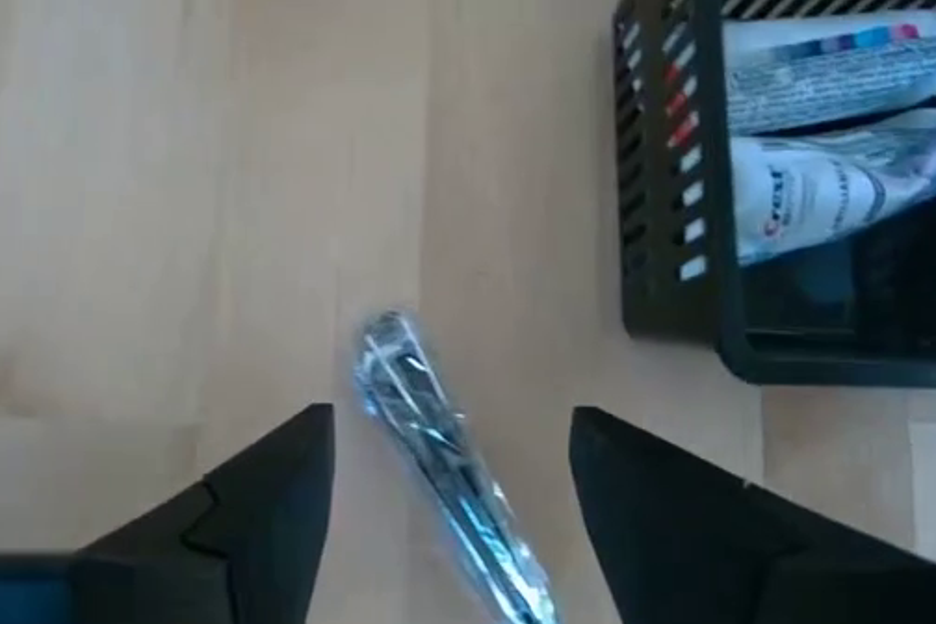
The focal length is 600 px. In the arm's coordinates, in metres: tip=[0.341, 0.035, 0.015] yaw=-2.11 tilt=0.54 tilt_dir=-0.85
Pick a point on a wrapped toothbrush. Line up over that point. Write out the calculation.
Wrapped toothbrush: at (442, 470)
Spot straight below the gripper: (441, 430)
Error right in the image ≈ 0.000 m
Error up in the image ≈ -0.008 m
Image right, in the arm's axes = (cos(yaw), sin(yaw)) = (cos(-2.11), sin(-2.11)) = (-0.513, -0.858)
Image up, in the arm's axes = (-sin(yaw), cos(yaw)) = (0.858, -0.513)
Move = error right * image right + error up * image up = 0.000 * (-0.513, -0.858) + (-0.008) * (0.858, -0.513) = (-0.007, 0.004) m
Target = tip + move = (0.341, 0.035) + (-0.007, 0.004) = (0.334, 0.039) m
Length of the move = sqrt((-0.007)^2 + 0.004^2) = 0.008 m
Lined up to begin with (within 0.02 m)? 0.008 < 0.02, so yes
